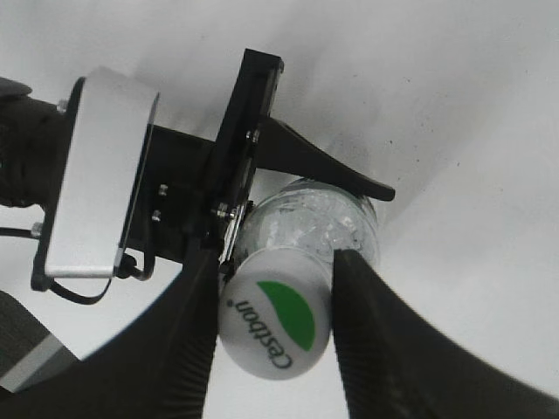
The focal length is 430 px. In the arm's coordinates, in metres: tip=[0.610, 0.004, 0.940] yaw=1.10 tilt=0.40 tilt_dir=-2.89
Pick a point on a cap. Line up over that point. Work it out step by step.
Cap: pixel (275, 326)
Where the gripper would land: (277, 283)
Gap right in the image: about 0.004 m
Gap up in the image: about -0.005 m
Image right, in the arm's axes = (cos(yaw), sin(yaw)) = (cos(1.10), sin(1.10)) = (0.454, 0.891)
Image up, in the arm's axes = (-sin(yaw), cos(yaw)) = (-0.891, 0.454)
Move = gap right * image right + gap up * image up = 0.004 * (0.454, 0.891) + (-0.005) * (-0.891, 0.454) = (0.006, 0.001) m
Target = tip + move = (0.610, 0.004) + (0.006, 0.001) = (0.616, 0.005) m
Distance to move = sqrt(0.006^2 + 0.001^2) = 0.006 m
Lined up before the move (within 0.02 m)? 0.006 < 0.02, so yes
